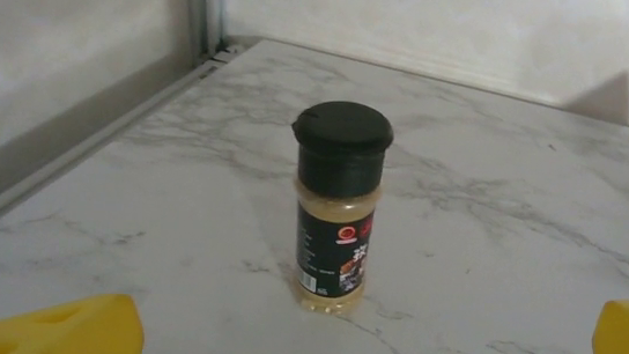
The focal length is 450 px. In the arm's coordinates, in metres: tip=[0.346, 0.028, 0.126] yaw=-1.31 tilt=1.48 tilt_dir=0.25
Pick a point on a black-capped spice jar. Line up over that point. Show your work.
Black-capped spice jar: at (339, 208)
Spot straight below the gripper: below the picture
Offset right in the picture ≈ -0.007 m
Offset up in the picture ≈ 0.088 m
Picture right, in the arm's axes = (cos(yaw), sin(yaw)) = (cos(-1.31), sin(-1.31)) = (0.258, -0.966)
Picture up, in the arm's axes = (-sin(yaw), cos(yaw)) = (0.966, 0.258)
Move = offset right × picture right + offset up × picture up = -0.007 × (0.258, -0.966) + 0.088 × (0.966, 0.258) = (0.083, 0.029) m
Goal = tip + move = (0.346, 0.028) + (0.083, 0.029) = (0.429, 0.057) m
Distance to move = √(0.083² + 0.029²) = 0.088 m
Lined up before moving (within 0.02 m)? 0.088 ≥ 0.02, so no
